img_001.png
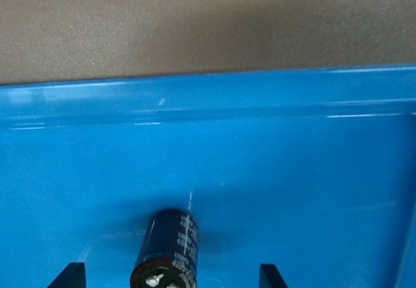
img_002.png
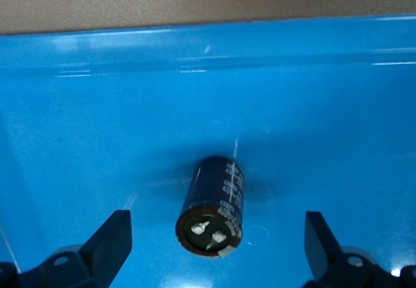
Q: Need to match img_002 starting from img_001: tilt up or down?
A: down
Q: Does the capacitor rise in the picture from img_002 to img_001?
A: no
